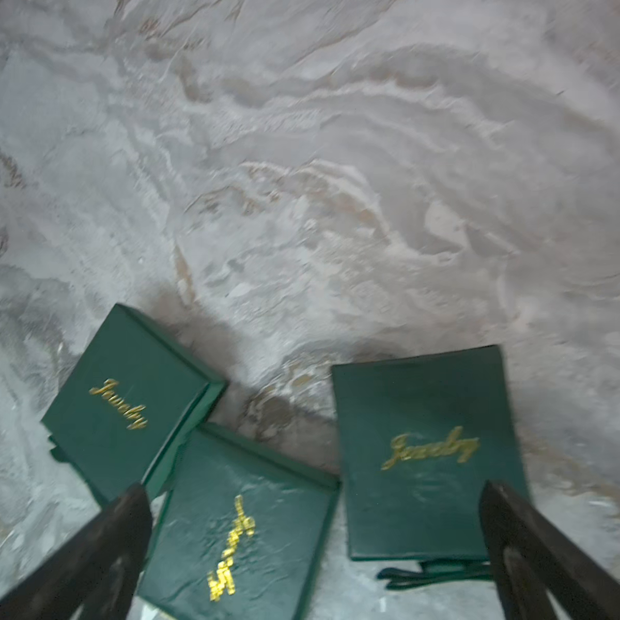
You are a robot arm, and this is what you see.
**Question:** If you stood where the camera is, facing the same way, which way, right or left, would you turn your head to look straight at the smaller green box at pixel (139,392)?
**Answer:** Left.

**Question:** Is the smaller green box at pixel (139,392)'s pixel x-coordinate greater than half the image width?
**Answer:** No.

